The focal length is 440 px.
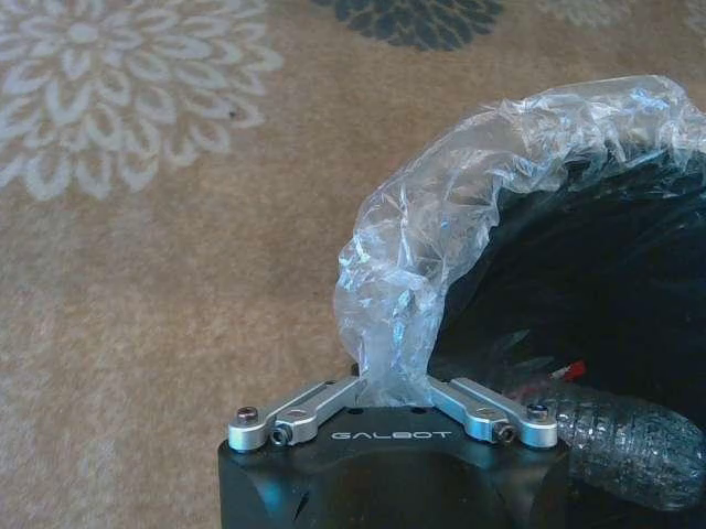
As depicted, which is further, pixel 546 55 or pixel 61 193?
pixel 546 55

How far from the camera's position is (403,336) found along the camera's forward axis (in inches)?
6.51

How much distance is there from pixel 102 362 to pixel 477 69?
619 millimetres

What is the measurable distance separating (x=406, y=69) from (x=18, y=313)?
0.545 metres

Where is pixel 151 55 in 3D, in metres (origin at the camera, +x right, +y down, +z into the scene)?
(-0.245, -0.260, 0.520)

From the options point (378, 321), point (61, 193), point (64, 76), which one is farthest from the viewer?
point (64, 76)

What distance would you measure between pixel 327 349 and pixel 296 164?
222mm

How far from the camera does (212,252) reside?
1.483ft

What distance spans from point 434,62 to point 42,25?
0.495 m

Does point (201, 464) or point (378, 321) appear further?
point (201, 464)

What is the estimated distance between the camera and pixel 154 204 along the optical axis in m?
0.456

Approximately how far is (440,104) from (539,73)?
20.2 centimetres

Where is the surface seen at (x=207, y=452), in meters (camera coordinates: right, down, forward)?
(-0.131, 0.163, 0.387)

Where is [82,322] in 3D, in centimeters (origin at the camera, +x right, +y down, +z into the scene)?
(-25.2, 4.8, 39.9)

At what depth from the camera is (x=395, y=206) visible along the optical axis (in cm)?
17.8

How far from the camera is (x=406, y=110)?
1.917 ft

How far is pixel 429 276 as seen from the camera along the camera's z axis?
0.543 ft

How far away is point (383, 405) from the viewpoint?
0.555 feet

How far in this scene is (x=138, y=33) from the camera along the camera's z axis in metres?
0.526

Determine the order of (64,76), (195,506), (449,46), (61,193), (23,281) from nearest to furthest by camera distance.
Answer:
(195,506) → (23,281) → (61,193) → (64,76) → (449,46)

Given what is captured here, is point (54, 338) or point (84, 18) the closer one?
point (54, 338)

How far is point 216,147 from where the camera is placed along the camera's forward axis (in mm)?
497

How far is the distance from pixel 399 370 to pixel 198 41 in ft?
1.786
